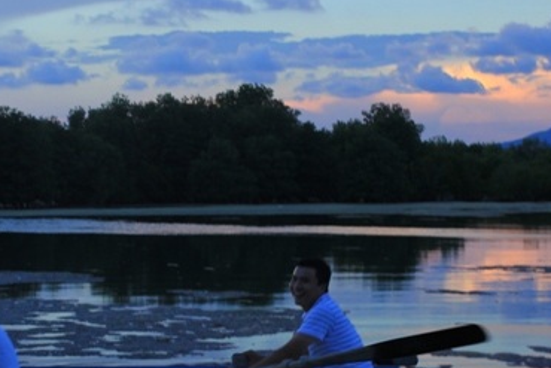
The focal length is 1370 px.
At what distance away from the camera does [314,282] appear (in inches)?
441

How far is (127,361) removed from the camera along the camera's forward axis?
16759 mm

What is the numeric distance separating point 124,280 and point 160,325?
912 cm

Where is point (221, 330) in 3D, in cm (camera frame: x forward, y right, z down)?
(2039, -81, 217)

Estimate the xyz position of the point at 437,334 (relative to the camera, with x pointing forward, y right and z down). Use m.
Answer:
(11.48, 1.34, 1.25)

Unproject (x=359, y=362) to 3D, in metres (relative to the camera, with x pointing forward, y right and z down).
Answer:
(11.33, 0.69, 1.47)

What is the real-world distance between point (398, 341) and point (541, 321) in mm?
10904

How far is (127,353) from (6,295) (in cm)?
897

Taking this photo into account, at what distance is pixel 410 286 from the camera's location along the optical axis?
28.1 m

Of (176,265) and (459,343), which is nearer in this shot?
(459,343)

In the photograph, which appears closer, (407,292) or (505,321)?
(505,321)

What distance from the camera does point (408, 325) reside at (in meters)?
20.6

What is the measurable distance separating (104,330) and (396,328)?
4280 millimetres

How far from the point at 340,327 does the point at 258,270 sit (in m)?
22.2

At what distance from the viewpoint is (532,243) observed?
47287mm

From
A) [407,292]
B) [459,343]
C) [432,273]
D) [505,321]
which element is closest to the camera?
[459,343]

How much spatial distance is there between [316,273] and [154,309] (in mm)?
12469

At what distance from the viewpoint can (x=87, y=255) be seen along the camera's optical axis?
39771 millimetres

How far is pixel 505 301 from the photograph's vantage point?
25110 millimetres

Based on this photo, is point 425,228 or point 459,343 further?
point 425,228

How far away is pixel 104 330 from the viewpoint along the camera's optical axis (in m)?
20.1

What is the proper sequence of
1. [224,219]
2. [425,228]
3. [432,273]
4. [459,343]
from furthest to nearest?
[224,219] → [425,228] → [432,273] → [459,343]

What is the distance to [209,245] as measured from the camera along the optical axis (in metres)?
46.0
